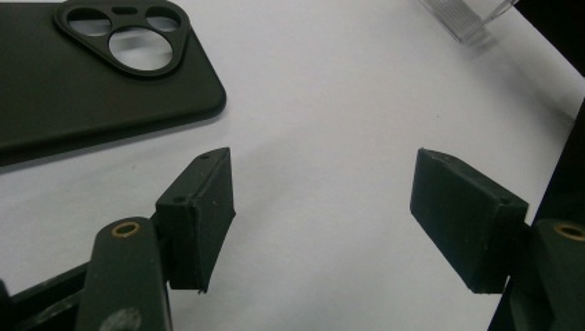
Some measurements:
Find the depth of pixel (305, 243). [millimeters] around 156 mm
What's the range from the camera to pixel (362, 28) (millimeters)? around 264 mm
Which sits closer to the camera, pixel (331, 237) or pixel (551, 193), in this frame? pixel (331, 237)
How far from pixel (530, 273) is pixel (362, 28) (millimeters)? around 247 mm
